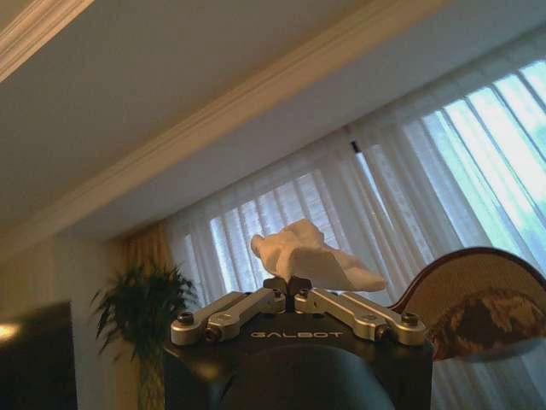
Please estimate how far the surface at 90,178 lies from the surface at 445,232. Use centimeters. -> Roughly 269.9 cm in a straight line.
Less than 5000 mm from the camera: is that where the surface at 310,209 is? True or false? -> True.
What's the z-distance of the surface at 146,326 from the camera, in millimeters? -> It's roughly 2241 mm from the lens.
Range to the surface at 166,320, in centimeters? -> Its depth is about 226.1 cm.
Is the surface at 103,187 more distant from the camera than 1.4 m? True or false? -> True.
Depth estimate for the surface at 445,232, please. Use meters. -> 2.303 m.
